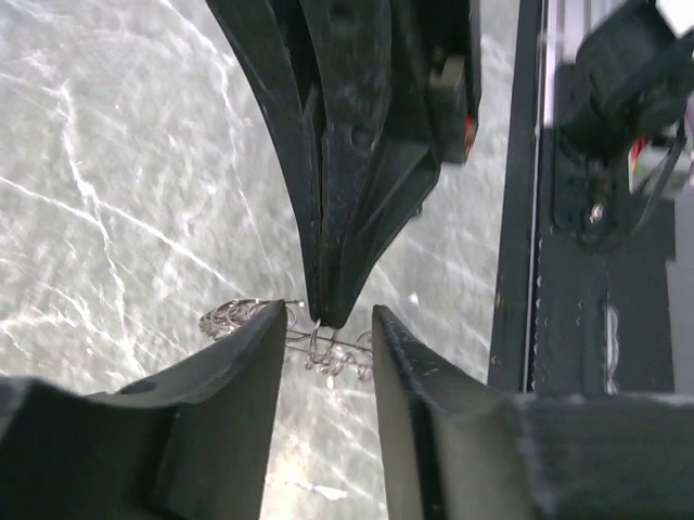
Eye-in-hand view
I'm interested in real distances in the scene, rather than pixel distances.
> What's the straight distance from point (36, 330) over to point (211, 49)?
Roughly 14.2 inches.
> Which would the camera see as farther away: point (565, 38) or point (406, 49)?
Point (565, 38) sits farther back.
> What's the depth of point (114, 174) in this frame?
17.8 inches from the camera.
